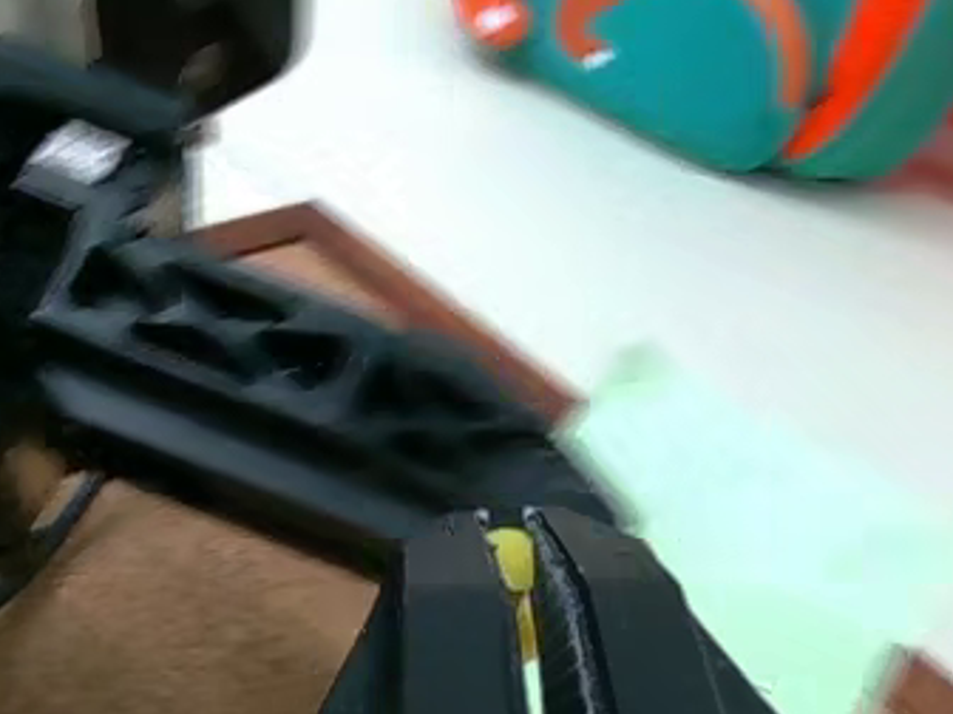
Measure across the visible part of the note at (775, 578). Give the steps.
Actual size ≈ 5.0 cm
Opposite edges: (579, 464), (900, 651)
Apparent size = √((900 - 579)² + (651 - 464)²) = 371 px
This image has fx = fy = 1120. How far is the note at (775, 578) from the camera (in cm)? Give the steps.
Depth = focal length × actual size / apparent size = 1120 × 5.0 / 371 = 15.1 cm
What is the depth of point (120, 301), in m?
0.134
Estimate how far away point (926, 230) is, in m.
0.458
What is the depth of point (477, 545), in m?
0.086
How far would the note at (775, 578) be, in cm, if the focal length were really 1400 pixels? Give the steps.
Depth = focal length × actual size / apparent size = 1400 × 5.0 / 371 = 18.9 cm
